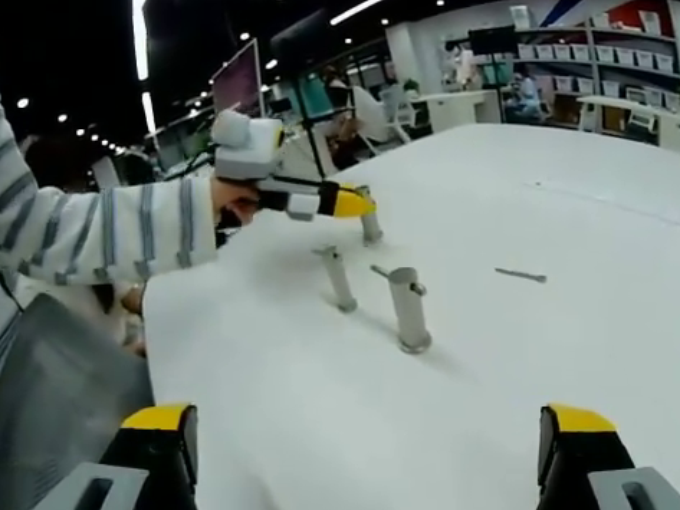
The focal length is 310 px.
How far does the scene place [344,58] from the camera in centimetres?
496.1

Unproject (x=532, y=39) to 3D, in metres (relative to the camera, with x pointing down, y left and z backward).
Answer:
(-3.510, -2.924, -3.200)

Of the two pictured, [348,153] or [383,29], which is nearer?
[348,153]

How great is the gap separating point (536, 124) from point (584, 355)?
4.360 m

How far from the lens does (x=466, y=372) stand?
185 millimetres

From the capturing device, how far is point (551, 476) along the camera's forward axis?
2.20 inches

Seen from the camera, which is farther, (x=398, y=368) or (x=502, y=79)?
(x=502, y=79)

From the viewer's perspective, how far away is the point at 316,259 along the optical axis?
389 millimetres

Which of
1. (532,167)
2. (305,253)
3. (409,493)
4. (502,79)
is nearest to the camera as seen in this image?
(409,493)

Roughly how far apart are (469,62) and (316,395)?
4.645 metres

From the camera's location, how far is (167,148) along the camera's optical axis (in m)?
4.514

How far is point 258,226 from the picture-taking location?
0.577 meters

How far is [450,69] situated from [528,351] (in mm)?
5655

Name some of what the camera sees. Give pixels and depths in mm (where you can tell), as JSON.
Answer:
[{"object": "striped sleeve", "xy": [59, 232]}, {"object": "pins", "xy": [410, 309], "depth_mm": 199}]

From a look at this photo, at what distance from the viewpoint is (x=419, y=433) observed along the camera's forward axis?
0.518 ft

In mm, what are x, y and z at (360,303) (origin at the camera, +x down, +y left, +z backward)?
(46, -19, -285)

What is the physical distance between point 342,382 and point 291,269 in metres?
0.201

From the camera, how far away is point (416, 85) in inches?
146.45
